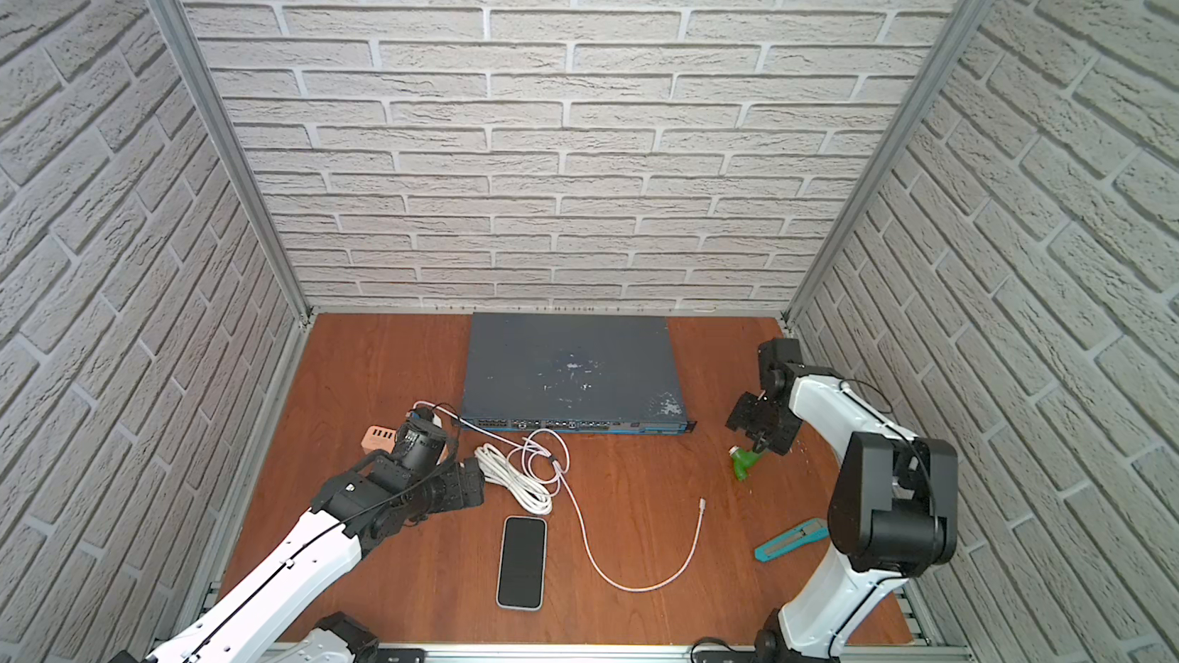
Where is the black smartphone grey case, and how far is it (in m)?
(521, 582), 0.836 m
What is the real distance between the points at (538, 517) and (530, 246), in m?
0.57
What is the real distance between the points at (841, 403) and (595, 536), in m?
0.46
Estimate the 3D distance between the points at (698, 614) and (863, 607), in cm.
29.8
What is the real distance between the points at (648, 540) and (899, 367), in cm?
54.6
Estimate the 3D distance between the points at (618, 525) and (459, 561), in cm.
28.1
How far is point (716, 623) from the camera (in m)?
0.81
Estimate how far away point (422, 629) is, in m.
0.80
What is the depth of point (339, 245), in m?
1.13
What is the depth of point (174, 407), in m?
0.81
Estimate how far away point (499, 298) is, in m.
1.24
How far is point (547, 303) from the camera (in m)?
1.26
